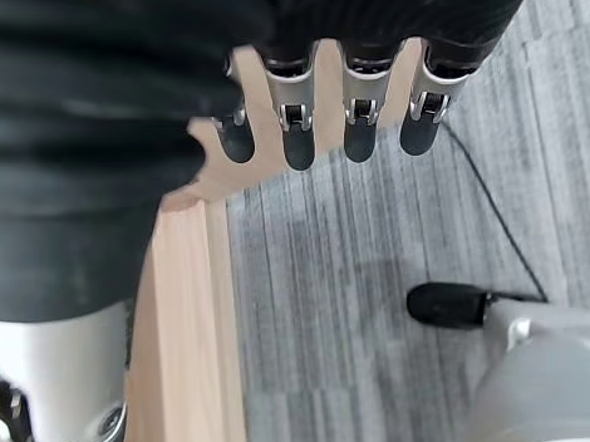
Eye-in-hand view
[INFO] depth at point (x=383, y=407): 577 millimeters.
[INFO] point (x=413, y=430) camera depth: 560 millimeters.
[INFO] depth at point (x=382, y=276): 608 millimeters.
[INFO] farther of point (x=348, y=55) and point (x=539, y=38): Point (x=539, y=38).
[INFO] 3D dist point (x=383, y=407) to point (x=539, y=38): 583 millimeters.
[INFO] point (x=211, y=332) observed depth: 598 millimeters.
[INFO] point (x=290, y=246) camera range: 657 millimeters.
